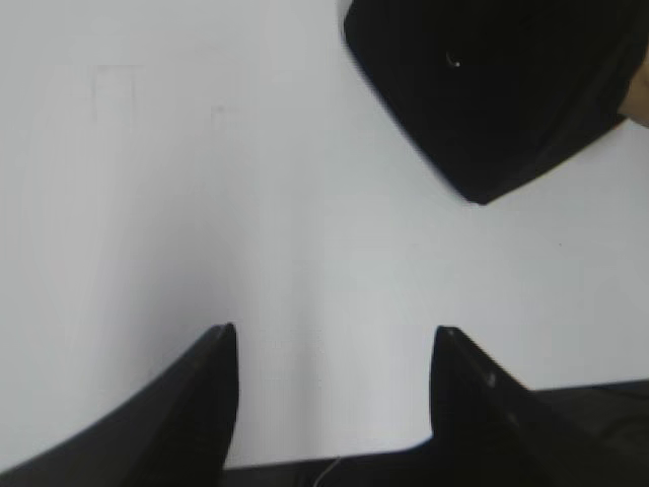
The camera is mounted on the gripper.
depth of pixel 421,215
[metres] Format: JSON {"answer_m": 0.330}
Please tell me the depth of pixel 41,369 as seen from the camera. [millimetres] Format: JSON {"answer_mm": 302}
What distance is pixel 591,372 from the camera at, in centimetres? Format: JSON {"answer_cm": 30.3}
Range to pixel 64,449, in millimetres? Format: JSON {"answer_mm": 70}
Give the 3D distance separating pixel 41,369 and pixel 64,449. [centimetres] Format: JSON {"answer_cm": 27.5}
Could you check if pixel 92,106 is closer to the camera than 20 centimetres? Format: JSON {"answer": false}
